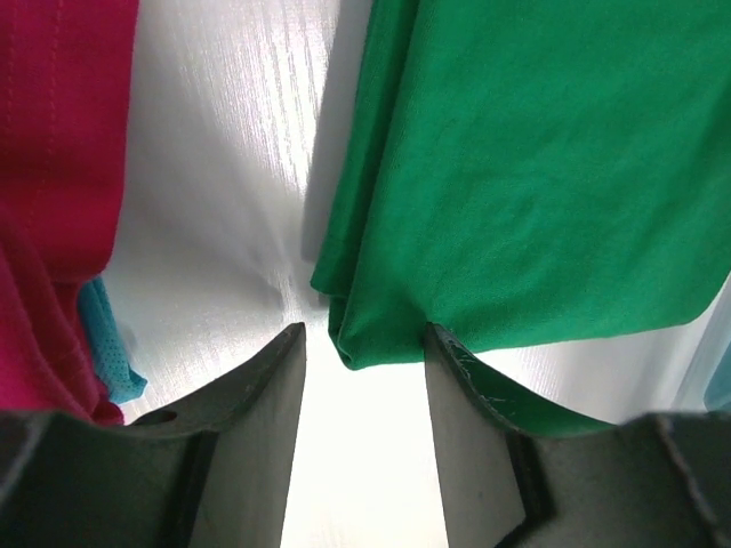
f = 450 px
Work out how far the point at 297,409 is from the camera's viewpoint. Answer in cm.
Around 12.6 cm.
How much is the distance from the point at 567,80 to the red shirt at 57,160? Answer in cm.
About 14.6 cm.
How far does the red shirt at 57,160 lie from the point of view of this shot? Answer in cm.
Its depth is about 8.8 cm.
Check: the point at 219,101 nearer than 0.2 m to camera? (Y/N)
Y
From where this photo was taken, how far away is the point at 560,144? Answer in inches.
6.3 in.
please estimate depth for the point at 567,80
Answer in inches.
About 5.8 in from the camera.
